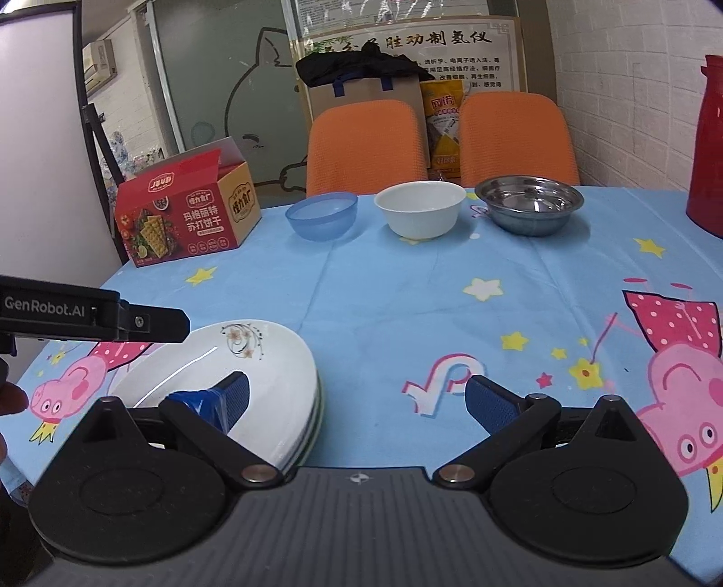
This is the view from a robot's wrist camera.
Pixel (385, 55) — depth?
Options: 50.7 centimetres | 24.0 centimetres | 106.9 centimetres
106.9 centimetres
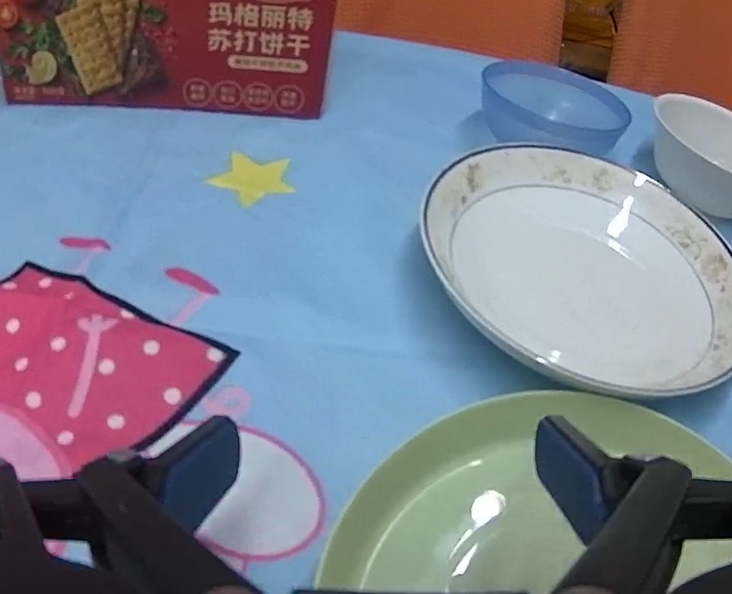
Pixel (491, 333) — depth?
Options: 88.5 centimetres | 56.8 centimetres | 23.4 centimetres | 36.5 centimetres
23.4 centimetres
